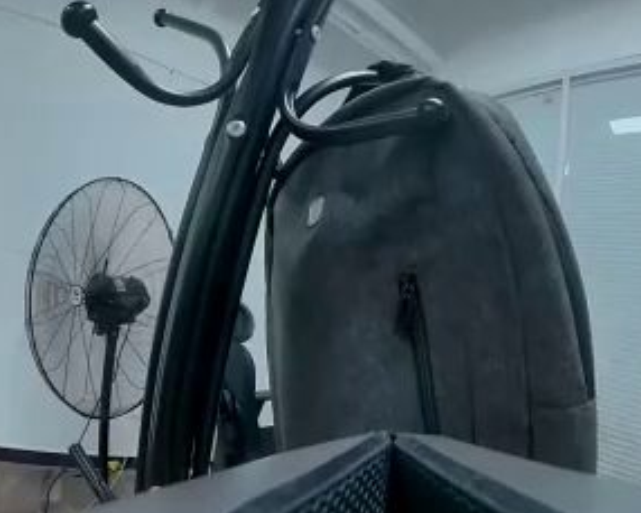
camera to the standing fan distance pls
(Unit: millimeters)
If it isn't there, say "unknown".
approximately 1048 mm
Checking: how far is the surface at <158, 142> from my camera right now in millimeters?
approximately 1576 mm
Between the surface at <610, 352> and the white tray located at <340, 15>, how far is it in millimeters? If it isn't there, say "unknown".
unknown
Point to a backpack, then give the depth in millimeters. If it isn't there, say "unknown".
<429, 294>, 191 mm
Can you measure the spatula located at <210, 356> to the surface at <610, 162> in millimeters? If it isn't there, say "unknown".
unknown
